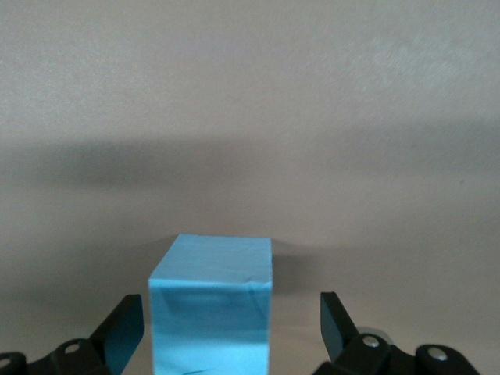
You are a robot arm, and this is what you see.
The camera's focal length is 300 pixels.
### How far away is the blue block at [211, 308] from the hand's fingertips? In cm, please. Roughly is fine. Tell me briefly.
I estimate 2 centimetres.

